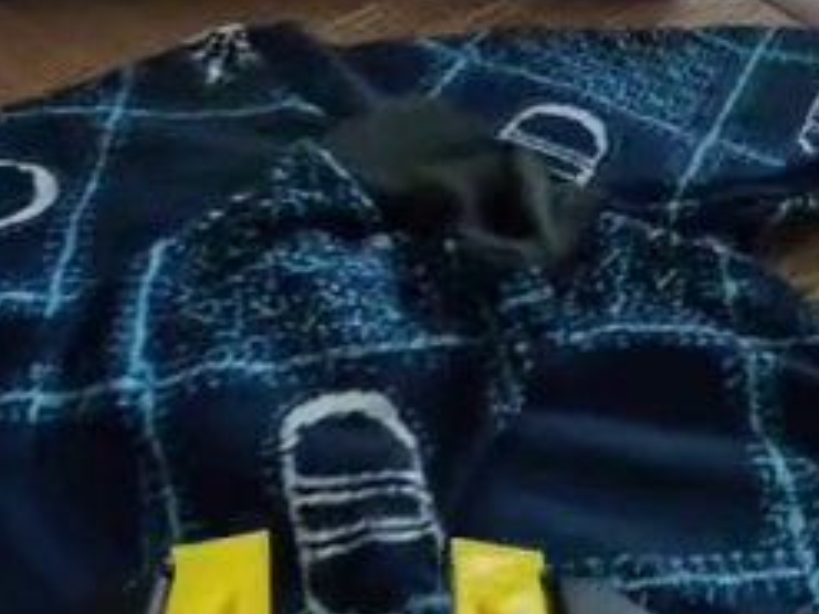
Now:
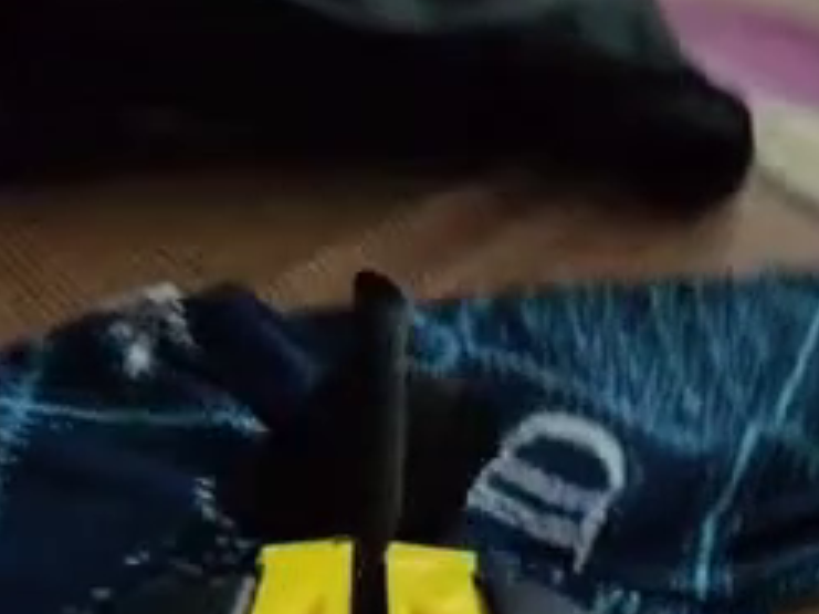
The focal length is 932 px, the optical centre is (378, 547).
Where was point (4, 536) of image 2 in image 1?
[117, 192]
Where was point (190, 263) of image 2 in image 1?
[245, 14]
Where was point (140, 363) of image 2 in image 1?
[216, 76]
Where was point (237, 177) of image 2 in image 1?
out of view
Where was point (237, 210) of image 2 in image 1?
out of view
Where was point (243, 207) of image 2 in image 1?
out of view
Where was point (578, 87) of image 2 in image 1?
out of view
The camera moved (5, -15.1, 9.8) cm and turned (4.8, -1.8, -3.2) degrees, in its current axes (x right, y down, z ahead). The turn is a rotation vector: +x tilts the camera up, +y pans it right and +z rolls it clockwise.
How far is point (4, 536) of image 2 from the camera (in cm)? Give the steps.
In image 1: (117, 192)
Lens distortion: too large to triangulate
Depth ≈ 38.8 cm
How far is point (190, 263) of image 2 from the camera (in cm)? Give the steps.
In image 1: (245, 14)
Lens distortion: too large to triangulate
Depth ≈ 51.3 cm
